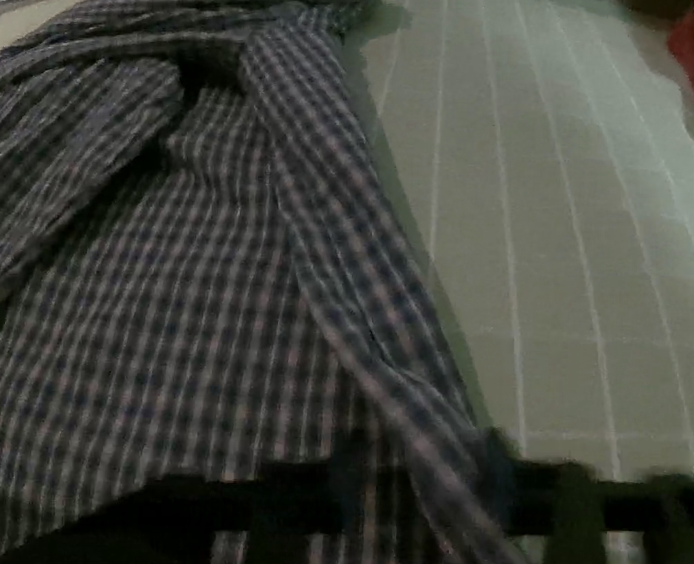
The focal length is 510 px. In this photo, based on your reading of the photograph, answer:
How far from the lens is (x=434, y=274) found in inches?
9.58

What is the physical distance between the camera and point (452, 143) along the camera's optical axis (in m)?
0.300

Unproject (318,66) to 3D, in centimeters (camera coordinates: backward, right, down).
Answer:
(-28.2, -2.0, -12.6)

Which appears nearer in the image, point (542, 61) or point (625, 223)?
point (625, 223)

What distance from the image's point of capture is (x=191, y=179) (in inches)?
11.23

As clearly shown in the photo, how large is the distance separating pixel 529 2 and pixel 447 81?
0.227 metres

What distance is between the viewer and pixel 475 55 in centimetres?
37.5

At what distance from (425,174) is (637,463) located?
0.621ft

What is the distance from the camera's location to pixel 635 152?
0.997ft

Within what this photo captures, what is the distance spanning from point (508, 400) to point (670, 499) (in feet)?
0.458

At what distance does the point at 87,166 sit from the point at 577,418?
0.280 meters

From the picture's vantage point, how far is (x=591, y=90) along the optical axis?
0.353m

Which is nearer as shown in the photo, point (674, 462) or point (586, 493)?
point (586, 493)

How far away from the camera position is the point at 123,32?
339 mm

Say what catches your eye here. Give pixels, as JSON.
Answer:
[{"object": "shirt", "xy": [144, 282]}]

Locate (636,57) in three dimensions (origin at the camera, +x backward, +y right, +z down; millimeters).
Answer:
(-402, 269, -224)

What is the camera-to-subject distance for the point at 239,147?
28.8cm
